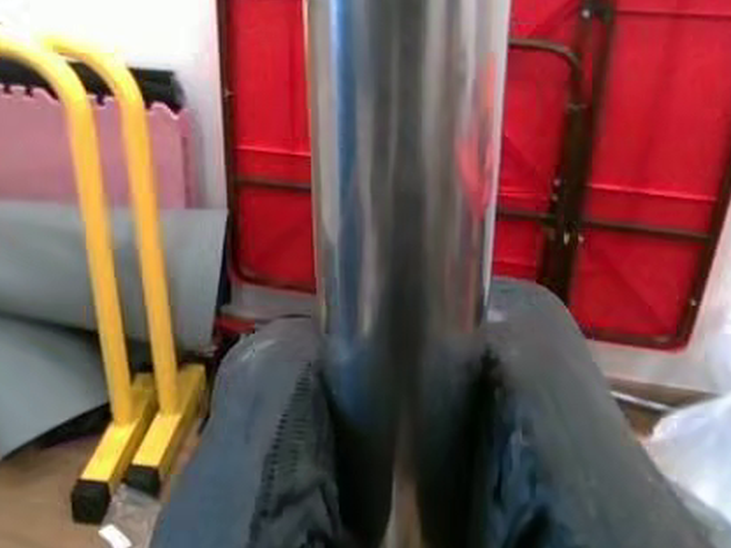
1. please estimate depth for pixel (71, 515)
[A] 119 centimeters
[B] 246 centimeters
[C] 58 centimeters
A
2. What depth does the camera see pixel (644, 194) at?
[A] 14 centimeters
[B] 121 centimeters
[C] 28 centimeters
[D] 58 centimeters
B
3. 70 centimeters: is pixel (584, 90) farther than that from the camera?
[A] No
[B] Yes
B
